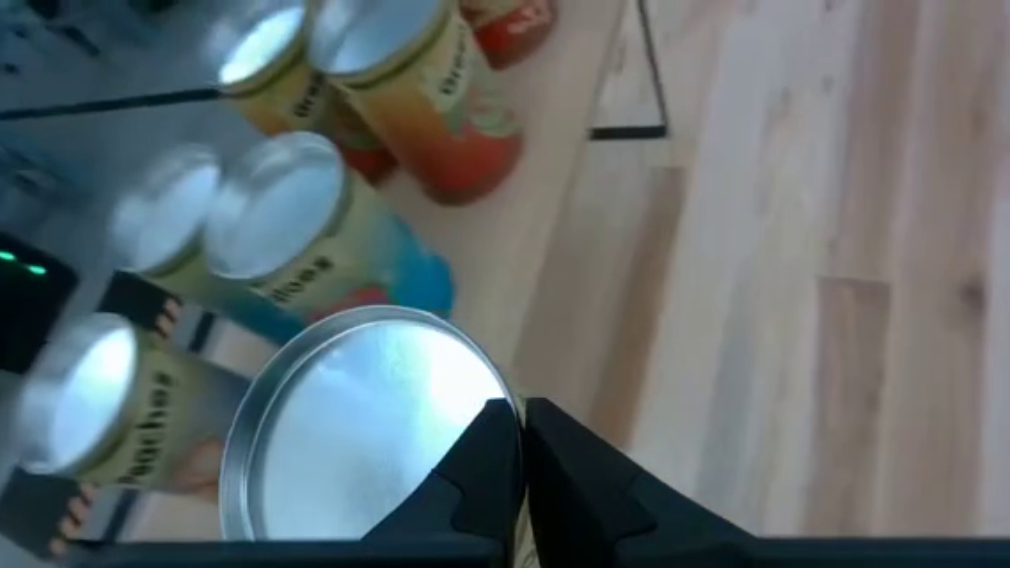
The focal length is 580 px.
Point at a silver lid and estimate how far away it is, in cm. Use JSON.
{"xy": [279, 189], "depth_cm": 22.9}
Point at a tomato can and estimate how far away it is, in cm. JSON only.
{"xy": [284, 96], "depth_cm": 28.7}
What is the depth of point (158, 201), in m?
0.267
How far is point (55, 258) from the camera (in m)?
2.352
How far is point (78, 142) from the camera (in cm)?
284.7
